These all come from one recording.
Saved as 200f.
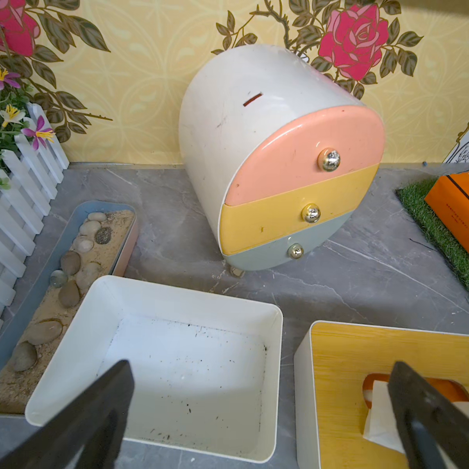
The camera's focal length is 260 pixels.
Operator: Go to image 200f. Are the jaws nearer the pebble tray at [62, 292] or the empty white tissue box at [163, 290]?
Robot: Should be the empty white tissue box.
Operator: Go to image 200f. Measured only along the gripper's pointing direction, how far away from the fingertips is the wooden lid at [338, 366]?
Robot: Looks like 4.7 in.
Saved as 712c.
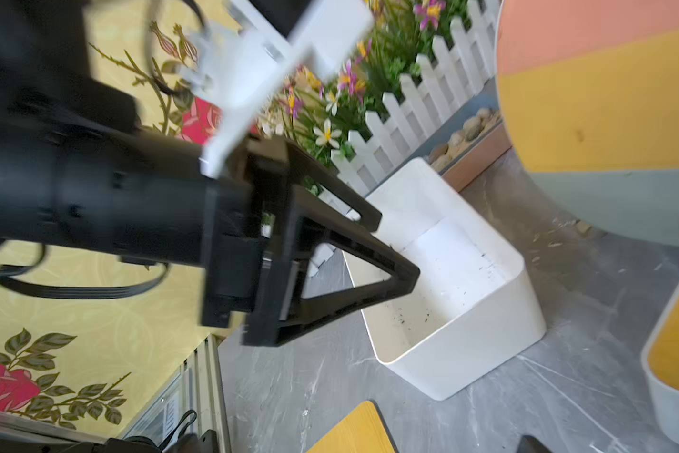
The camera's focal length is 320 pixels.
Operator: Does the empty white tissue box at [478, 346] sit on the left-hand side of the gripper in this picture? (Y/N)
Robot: N
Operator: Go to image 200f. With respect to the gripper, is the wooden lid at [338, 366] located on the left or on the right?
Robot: Right.
